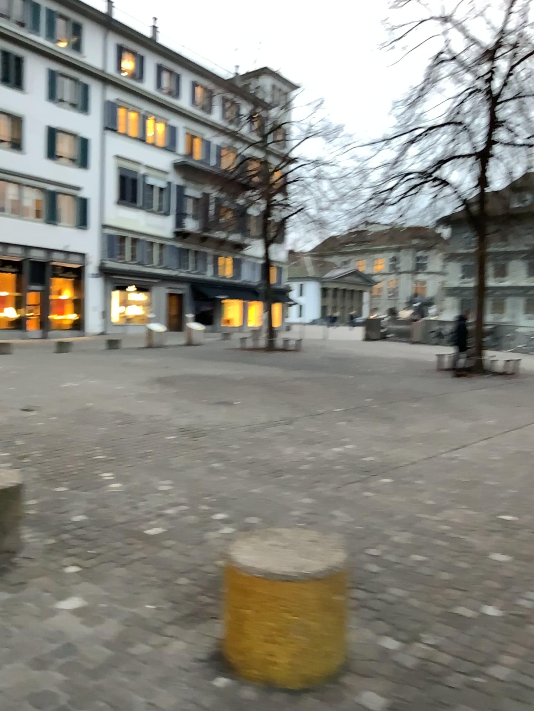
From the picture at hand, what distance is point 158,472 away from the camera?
488 cm

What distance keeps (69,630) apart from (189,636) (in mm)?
508

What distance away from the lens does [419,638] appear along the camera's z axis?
2496mm

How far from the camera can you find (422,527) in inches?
151

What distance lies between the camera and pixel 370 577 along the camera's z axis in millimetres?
3096

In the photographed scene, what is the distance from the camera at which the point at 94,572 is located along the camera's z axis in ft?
10.00

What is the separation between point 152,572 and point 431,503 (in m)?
2.20

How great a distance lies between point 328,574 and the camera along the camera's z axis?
6.94ft

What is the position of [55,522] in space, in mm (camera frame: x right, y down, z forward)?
(-1306, 1085, 3691)

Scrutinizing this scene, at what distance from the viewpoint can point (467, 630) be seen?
2578mm

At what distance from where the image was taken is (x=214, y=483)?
4.62 metres

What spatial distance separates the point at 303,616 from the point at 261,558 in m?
0.31

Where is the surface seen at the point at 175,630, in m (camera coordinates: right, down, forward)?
(-0.38, 1.20, 2.52)

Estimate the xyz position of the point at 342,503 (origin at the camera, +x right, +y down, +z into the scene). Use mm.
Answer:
(550, 1121, 4289)

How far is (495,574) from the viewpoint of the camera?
3158 millimetres
